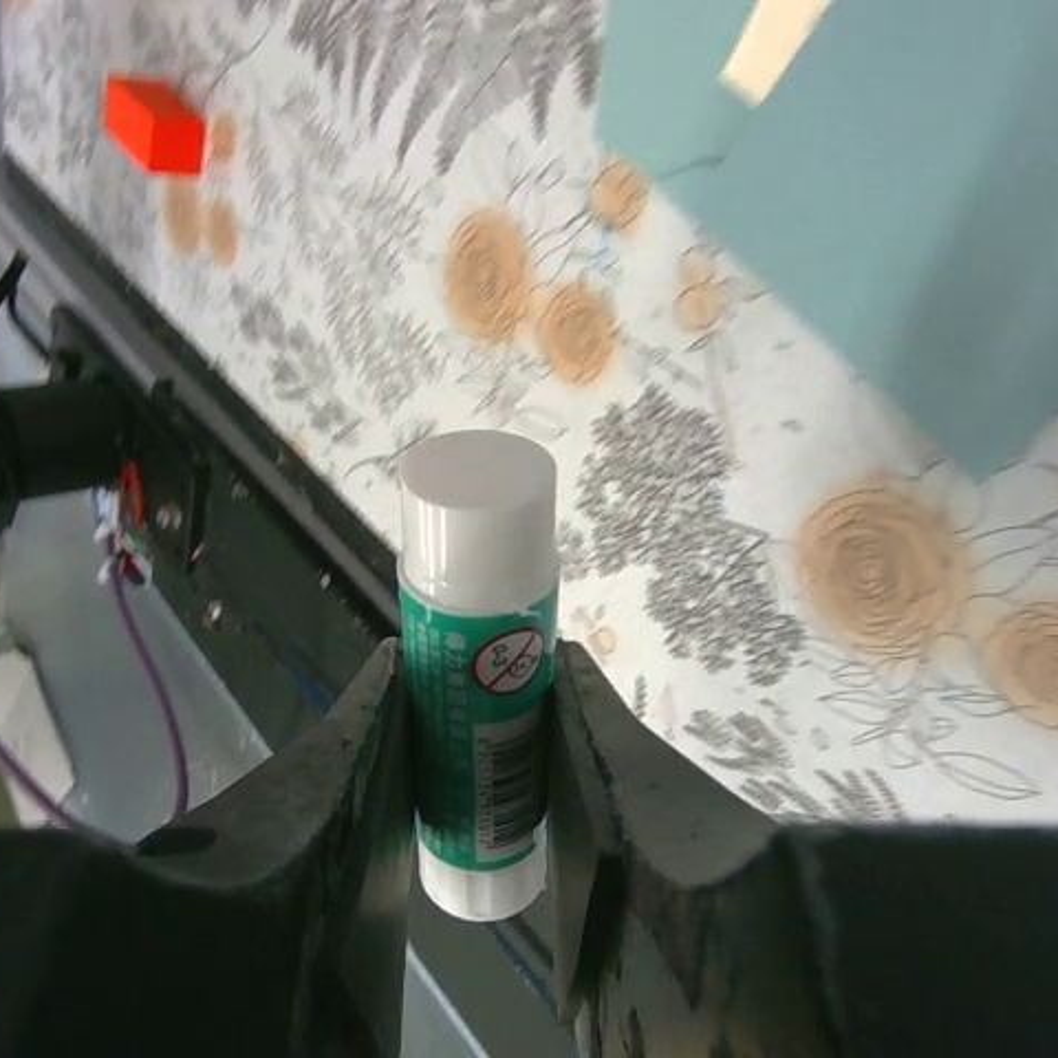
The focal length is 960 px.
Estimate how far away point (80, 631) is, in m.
0.698
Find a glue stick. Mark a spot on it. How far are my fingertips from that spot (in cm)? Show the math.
Where the fingertips would meet: pixel (482, 657), depth ≈ 14.9 cm
Glue stick: pixel (481, 472), depth ≈ 10.7 cm
Ahead = object depth − fingertip depth = 10.7 − 14.9 = -4.2 cm
Right of the fingertips ≈ 0.0 cm
Down from the fingertips ≈ -2.6 cm
Distance = √(ahead² + right² + down²) = √((-4.2)² + 0.0² + (-2.6)²) = 4.9 cm
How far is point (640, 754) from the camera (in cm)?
9.4
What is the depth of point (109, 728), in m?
0.689
